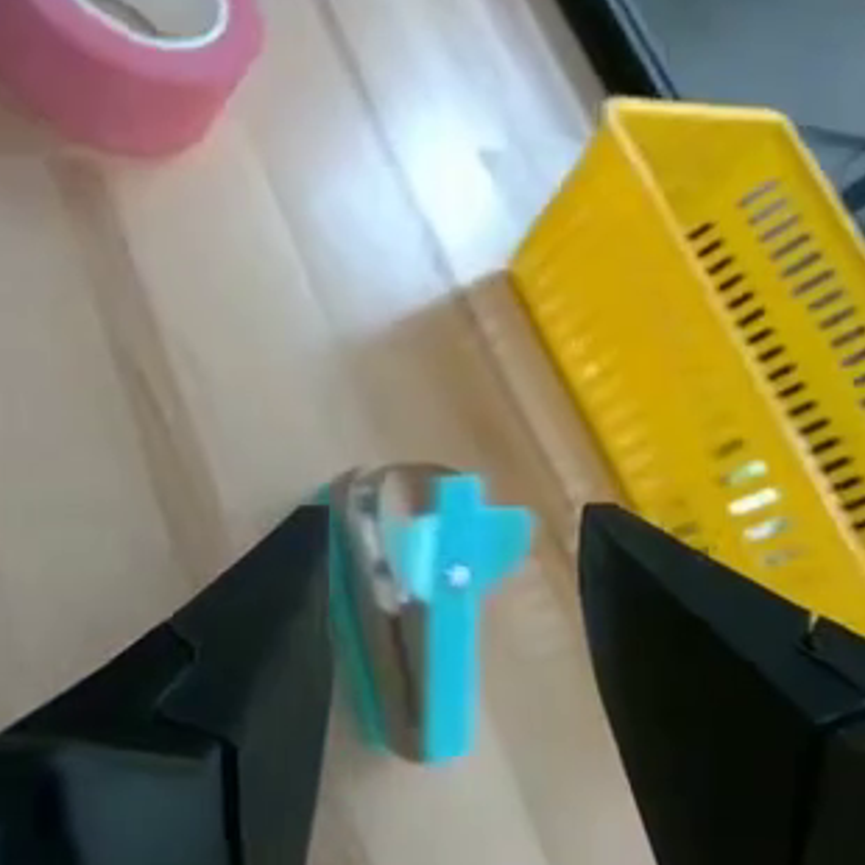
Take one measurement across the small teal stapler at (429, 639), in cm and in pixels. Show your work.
True span ~ 5.3 cm
Edges: (429, 467), (429, 763)
Span in the image = 763 - 467 = 296 px
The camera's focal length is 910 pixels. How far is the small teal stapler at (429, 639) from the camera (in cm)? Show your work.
Depth = focal length * true span / span in the image = 910 * 5.3 / 296 = 16.3 cm
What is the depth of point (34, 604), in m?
0.150
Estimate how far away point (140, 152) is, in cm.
20.4
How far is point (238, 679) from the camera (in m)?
0.065
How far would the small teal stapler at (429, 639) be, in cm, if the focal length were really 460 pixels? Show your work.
Depth = focal length * true span / span in the image = 460 * 5.3 / 296 = 8.2 cm
